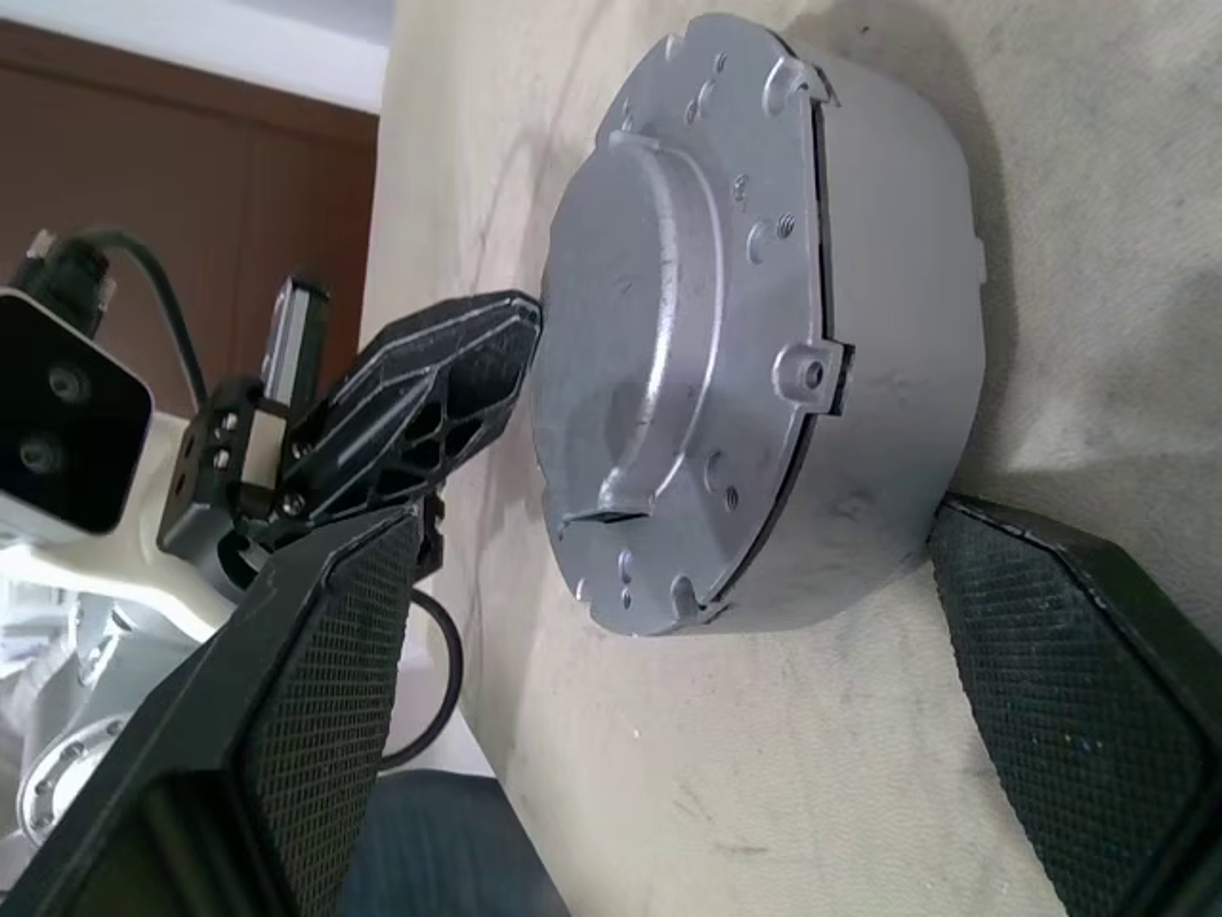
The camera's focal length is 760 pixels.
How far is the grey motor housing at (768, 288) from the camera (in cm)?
9.2
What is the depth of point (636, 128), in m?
0.12
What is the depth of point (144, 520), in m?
0.17
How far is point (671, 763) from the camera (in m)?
0.16
